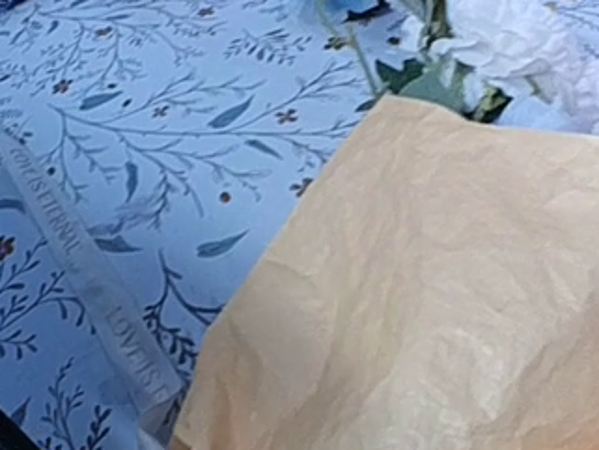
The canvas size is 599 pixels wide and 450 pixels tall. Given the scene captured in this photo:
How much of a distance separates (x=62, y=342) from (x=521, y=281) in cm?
22.0

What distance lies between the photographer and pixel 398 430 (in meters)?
0.145

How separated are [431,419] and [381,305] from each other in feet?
0.119

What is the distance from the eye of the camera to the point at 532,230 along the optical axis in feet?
0.523

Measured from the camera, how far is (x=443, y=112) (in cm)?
20.4

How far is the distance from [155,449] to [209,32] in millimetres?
354

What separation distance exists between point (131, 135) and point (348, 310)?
250mm

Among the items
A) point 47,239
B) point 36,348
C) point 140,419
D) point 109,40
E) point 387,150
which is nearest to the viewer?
point 387,150

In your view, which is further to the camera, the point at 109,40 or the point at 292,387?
the point at 109,40

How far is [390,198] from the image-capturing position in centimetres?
19.6

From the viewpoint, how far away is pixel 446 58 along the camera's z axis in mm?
269

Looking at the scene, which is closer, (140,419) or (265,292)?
(265,292)

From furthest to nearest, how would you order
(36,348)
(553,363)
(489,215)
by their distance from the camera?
(36,348) → (489,215) → (553,363)

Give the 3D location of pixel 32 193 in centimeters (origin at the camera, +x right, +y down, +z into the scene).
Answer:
(-16.5, -2.2, 37.0)

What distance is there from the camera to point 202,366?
0.204 m

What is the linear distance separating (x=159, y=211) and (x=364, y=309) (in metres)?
0.187

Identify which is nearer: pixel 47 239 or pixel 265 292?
pixel 265 292

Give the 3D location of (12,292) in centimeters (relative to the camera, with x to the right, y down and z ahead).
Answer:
(-15.4, 3.5, 31.6)

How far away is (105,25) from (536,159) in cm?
43.7

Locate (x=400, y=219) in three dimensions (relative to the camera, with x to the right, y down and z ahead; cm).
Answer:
(2.9, -0.2, 18.4)

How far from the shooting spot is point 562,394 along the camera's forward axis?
5.61 inches

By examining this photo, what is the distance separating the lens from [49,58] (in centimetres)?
49.1

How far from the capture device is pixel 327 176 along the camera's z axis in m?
0.239
